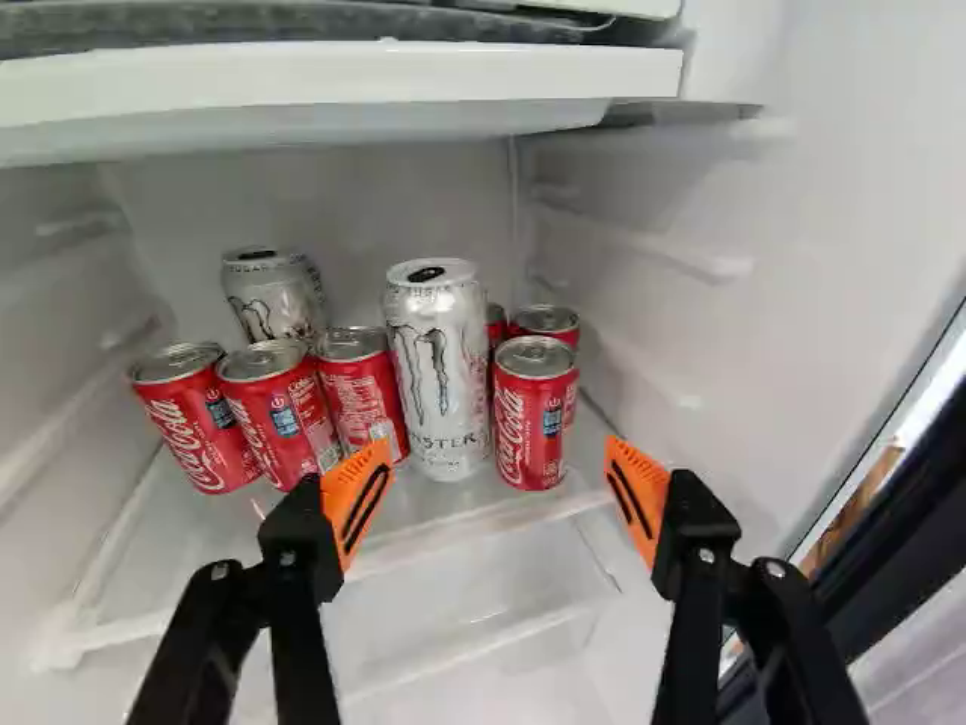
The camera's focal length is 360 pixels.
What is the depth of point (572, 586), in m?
0.380
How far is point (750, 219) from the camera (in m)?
0.173
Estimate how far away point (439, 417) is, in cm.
24.1
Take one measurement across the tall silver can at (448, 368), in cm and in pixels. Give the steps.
True span ≈ 5.9 cm
Edge pixels: (396, 371), (486, 367)
Span in pixels = √((486 − 396)² + (371 − 367)²) = 90 px
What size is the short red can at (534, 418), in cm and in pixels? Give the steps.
True span ≈ 11.2 cm
Edge pixels: (532, 490), (537, 336)
Span in pixels = √((537 − 532)² + (490 − 336)²) = 154 px
